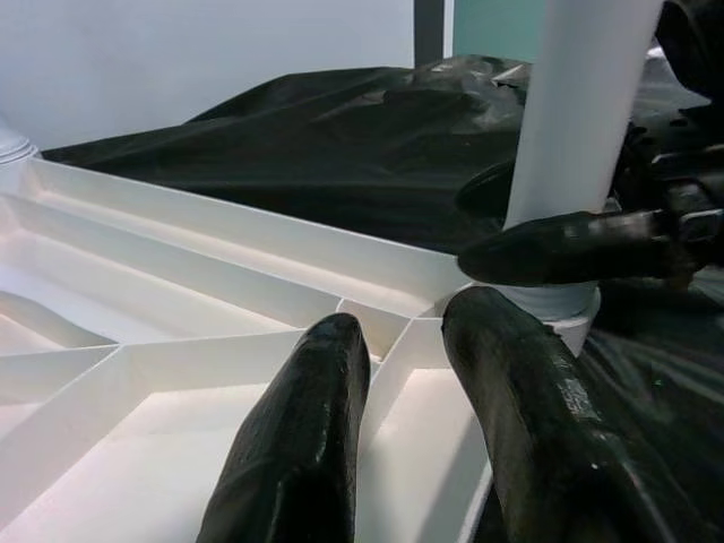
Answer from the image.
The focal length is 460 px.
Depth of point column 631, row 85 from the viewer?
(A) 12.1 inches
(B) 5.8 inches
(B) 5.8 inches
Is point column 594, row 327 nearer the camera than point column 181, row 232, or is it the reverse?
(A) point column 181, row 232
(B) point column 594, row 327
(B) point column 594, row 327
Distance between point column 594, row 327 and point column 43, row 499 please
(A) 19.1 inches
(B) 9.5 inches
(B) 9.5 inches
Which object has the greater depth, point column 218, row 402 or point column 320, row 346?
(A) point column 218, row 402
(B) point column 320, row 346
(A) point column 218, row 402
What's the distance from my viewpoint to point column 43, row 499?
(A) 13.7 inches
(B) 6.4 inches
(B) 6.4 inches
From the camera, how far is point column 164, row 378?
(A) 15.8 inches
(B) 7.5 inches
(B) 7.5 inches
Can you measure point column 218, row 402 to point column 320, row 346?
(A) 5.1 inches
(B) 2.5 inches
(A) 5.1 inches
